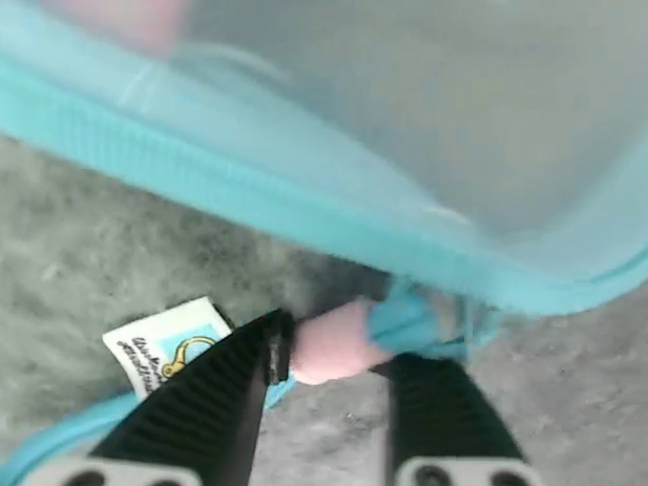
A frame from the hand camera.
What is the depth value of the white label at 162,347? About 4.7 inches
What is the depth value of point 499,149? About 3.8 inches
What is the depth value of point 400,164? About 3.8 inches
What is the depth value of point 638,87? About 3.5 inches
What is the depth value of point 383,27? About 3.3 inches
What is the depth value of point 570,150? About 3.8 inches
